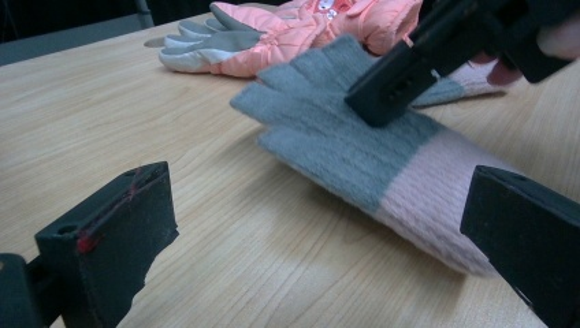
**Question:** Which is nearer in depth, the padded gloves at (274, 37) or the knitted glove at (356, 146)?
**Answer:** knitted glove

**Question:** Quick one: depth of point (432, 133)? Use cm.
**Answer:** 16.0

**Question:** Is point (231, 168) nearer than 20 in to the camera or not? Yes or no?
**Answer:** yes

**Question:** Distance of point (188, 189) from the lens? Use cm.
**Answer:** 18.6

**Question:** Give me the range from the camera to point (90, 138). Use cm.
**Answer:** 23.4

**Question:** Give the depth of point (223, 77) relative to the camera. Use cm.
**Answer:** 31.7

